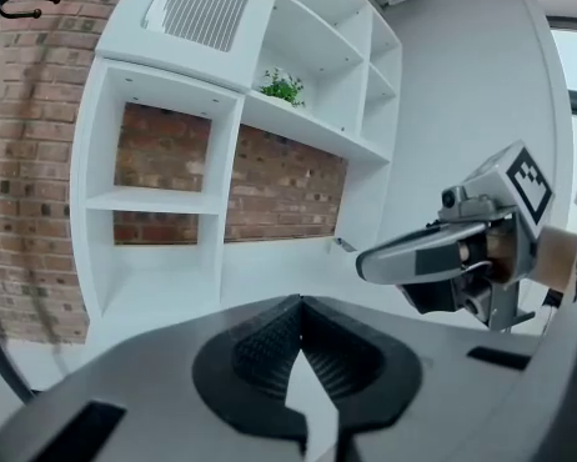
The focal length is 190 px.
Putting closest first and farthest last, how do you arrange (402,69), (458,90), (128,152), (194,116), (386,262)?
(386,262) → (128,152) → (194,116) → (458,90) → (402,69)

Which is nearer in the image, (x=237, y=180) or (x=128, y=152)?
(x=128, y=152)

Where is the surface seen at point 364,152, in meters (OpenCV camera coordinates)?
(0.311, -0.316, 0.695)

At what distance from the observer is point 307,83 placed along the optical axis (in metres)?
0.64

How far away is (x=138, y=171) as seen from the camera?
0.49 metres

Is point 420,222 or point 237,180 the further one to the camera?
point 420,222

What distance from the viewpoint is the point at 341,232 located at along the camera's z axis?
992 millimetres

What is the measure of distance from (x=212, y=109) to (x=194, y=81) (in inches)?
5.23

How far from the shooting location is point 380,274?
13.8cm

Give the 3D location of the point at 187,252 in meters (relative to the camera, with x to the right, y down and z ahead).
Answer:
(-0.328, 0.078, 0.588)

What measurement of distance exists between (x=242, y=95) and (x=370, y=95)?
72.2 cm

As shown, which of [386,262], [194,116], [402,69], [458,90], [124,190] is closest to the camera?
[386,262]

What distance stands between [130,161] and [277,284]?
0.61 metres

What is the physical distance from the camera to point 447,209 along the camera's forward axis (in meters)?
0.16

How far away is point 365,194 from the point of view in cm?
86.6

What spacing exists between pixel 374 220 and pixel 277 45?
841 millimetres

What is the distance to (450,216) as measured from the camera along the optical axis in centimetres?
16.1

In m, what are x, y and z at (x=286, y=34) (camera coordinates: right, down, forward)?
(-0.014, -0.634, 0.419)

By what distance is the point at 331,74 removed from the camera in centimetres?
59.7

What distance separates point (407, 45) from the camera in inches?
30.07

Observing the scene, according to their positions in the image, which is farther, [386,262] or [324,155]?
[324,155]

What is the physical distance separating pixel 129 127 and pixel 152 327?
55.1 cm

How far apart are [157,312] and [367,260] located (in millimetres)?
466
